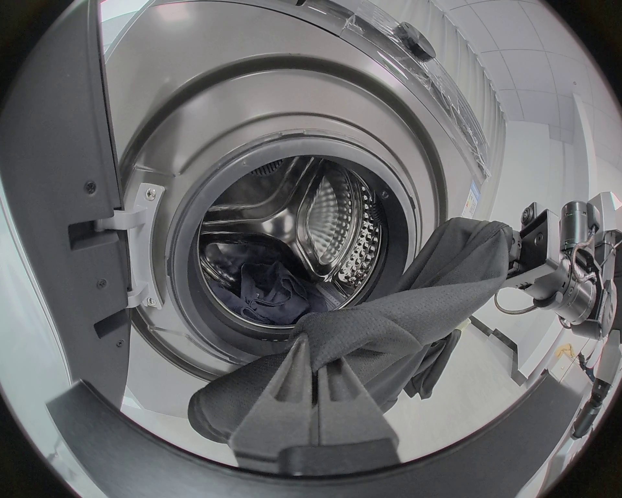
Work out how far the point at 419,195 is from the camera's viewpoint. 19.8 cm.
Work out how far the point at 268,326 is from the camera's viewpoint. 29.1 cm.
Work out how far the point at 366,118 is from the camera's viewpoint. 13.9 cm.
Work out how far the point at 278,115 is from the camera's viewpoint. 11.7 cm.
